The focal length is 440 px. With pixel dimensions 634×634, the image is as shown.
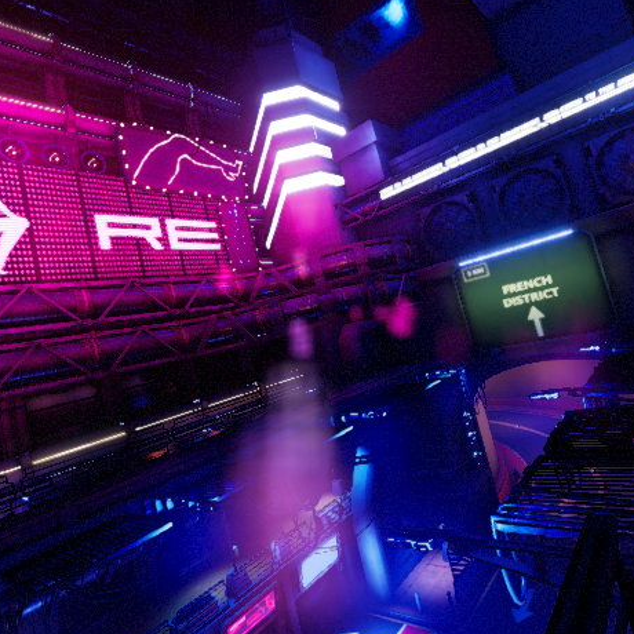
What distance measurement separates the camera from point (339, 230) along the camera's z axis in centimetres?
3450

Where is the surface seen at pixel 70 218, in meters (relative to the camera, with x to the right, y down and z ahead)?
(-13.30, -5.36, 23.06)

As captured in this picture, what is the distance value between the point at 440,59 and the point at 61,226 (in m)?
32.3

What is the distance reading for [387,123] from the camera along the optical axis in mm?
39928

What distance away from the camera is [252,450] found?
15.3 meters

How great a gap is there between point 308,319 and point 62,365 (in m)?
12.3

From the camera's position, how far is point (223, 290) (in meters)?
28.4

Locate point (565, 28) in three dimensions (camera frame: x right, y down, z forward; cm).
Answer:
(1814, -2117, 3188)

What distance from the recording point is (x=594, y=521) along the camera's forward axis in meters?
2.11

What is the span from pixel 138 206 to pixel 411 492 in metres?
26.1

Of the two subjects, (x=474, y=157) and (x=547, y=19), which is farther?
(x=547, y=19)

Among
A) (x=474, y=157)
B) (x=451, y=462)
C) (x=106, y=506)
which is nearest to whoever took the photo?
(x=106, y=506)

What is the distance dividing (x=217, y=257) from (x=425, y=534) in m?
26.6

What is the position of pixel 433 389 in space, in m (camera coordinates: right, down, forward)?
(7.86, 4.82, 30.59)

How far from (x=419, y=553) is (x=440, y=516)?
2.74 metres

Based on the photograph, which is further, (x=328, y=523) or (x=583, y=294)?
(x=328, y=523)

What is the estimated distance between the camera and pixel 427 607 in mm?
25569

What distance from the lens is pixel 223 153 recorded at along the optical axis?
32760mm

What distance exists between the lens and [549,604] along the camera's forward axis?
78.8 feet

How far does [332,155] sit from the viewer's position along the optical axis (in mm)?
35210

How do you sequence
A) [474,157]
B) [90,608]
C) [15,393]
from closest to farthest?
[15,393], [90,608], [474,157]

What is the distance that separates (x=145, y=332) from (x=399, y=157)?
2265 centimetres
